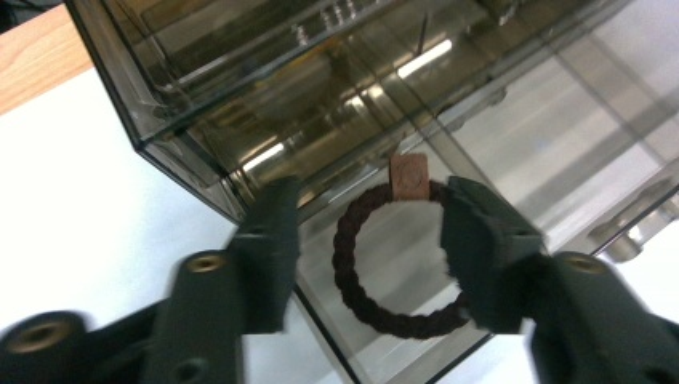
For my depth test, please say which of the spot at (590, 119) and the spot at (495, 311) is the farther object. spot at (590, 119)
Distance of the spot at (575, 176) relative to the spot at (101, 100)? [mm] 269
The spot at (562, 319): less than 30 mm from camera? No
